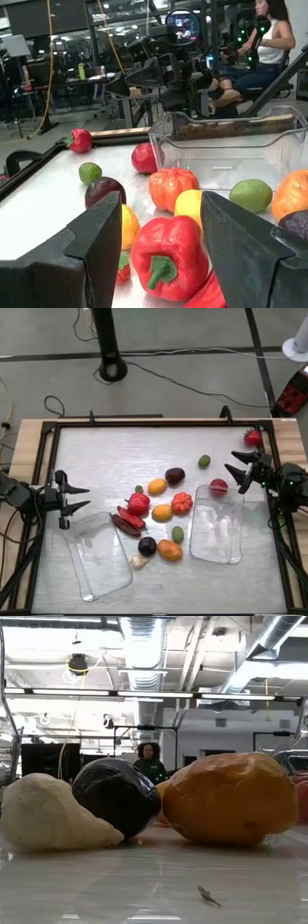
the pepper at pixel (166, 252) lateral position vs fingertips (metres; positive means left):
-0.019
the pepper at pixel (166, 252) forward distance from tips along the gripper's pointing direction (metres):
0.124
